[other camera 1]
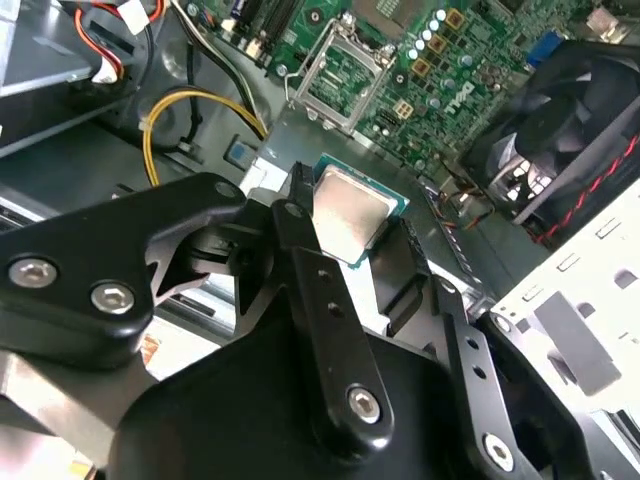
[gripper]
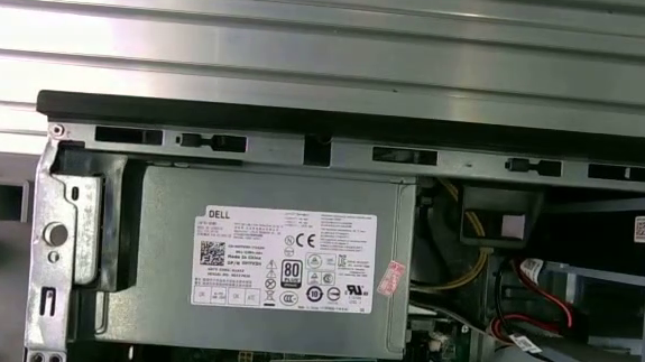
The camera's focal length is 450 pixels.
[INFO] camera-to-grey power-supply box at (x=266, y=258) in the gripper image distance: 19.0 cm
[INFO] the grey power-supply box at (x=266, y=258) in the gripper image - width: 7.7 cm
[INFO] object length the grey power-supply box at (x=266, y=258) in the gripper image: 11.4 cm
